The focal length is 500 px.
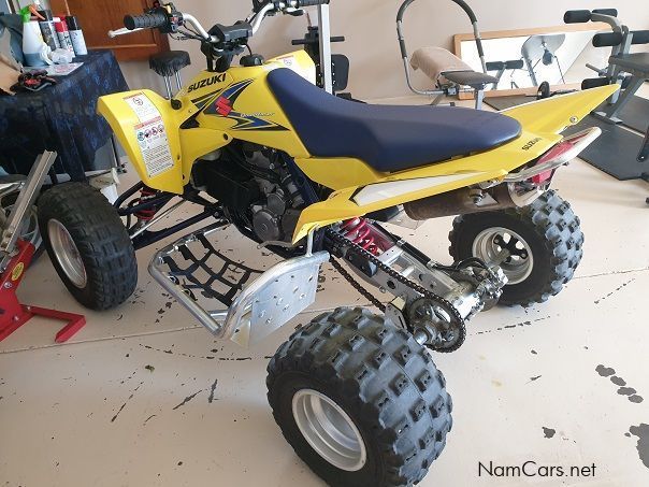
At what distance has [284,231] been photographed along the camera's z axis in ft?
5.15

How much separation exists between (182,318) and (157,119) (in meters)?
0.76

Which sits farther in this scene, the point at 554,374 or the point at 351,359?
the point at 554,374

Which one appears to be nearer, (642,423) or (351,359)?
(351,359)

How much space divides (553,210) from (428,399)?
91cm

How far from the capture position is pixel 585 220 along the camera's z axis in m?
2.46

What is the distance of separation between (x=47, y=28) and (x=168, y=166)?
5.69 ft

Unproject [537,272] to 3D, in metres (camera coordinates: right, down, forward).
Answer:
(0.74, 0.10, 1.74)

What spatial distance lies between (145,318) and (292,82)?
1.10 meters

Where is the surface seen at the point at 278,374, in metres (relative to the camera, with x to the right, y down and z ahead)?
(-0.11, 0.33, 1.24)

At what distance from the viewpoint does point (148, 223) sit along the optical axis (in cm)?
197

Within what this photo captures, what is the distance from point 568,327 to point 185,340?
1386mm

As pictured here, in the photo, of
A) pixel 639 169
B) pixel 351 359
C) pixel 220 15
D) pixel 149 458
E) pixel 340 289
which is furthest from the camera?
pixel 220 15

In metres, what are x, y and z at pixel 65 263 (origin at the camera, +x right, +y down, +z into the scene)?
(-1.04, 0.08, 1.99)

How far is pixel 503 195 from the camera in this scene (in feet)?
3.75

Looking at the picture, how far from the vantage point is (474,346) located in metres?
1.72

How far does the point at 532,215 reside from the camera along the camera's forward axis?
65.3 inches

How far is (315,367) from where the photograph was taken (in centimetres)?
114

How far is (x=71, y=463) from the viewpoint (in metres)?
1.40

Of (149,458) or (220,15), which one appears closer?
(149,458)

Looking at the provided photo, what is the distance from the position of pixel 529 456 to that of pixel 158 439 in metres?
1.05

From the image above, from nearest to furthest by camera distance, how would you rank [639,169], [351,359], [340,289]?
[351,359], [340,289], [639,169]

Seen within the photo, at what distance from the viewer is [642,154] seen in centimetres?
296
